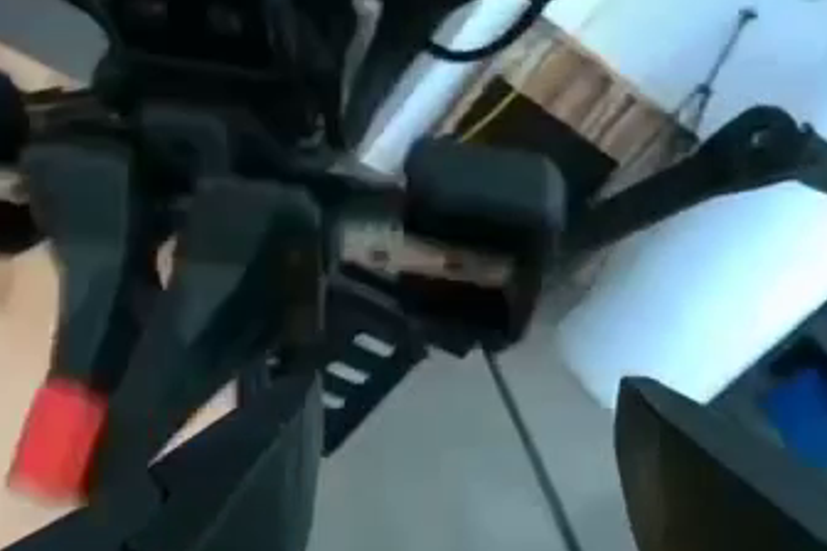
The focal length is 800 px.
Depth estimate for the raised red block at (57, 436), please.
Looks like 166 mm.
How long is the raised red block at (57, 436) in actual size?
I make the raised red block at (57, 436) about 25 mm.
